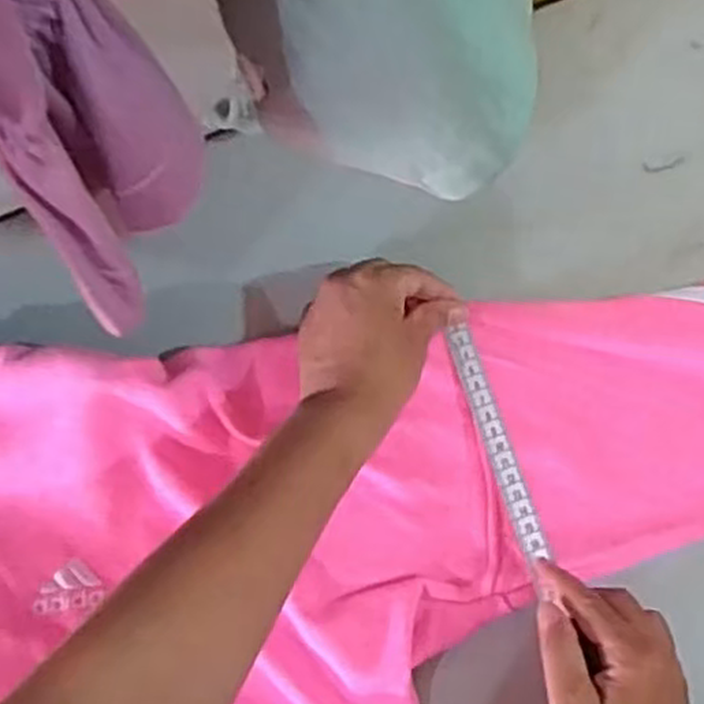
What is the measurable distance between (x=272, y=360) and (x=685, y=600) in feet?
0.922

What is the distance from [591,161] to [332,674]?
1.109 feet

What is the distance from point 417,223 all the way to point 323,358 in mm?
113

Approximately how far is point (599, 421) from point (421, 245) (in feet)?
0.486

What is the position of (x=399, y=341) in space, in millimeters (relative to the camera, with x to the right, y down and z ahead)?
(27, -4, 475)

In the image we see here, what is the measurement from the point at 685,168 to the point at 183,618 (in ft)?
1.310

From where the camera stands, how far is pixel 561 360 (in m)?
0.519

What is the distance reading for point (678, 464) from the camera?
49.5cm

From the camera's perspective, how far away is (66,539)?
1.701 ft

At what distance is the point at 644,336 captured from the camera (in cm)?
51.4

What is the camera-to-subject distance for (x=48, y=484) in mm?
512

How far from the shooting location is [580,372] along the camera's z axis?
0.515m

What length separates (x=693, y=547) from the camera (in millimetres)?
486

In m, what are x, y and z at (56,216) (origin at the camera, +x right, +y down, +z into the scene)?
(-0.071, -0.032, 0.240)

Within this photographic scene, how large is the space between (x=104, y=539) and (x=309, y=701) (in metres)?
0.149

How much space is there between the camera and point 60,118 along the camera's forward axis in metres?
0.245

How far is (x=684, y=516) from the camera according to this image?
0.488 metres

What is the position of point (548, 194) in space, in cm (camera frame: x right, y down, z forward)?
(12.0, -9.3, 53.5)
